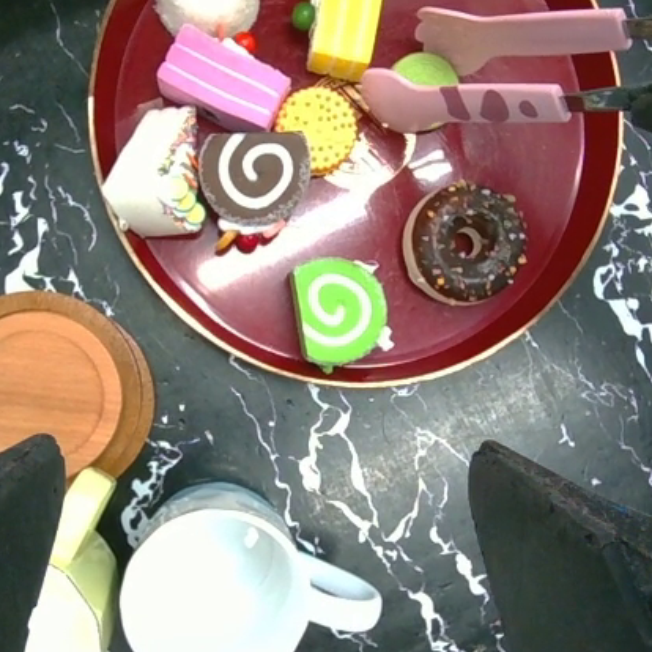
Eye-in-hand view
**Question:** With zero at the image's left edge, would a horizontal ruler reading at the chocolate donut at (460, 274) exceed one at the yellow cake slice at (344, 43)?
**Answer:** yes

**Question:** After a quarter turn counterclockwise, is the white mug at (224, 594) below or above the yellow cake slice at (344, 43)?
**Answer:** below

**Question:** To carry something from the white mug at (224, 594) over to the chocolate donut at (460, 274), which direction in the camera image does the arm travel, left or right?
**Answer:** right

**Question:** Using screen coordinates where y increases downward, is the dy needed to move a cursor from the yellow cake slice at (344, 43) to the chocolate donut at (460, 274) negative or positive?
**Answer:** positive

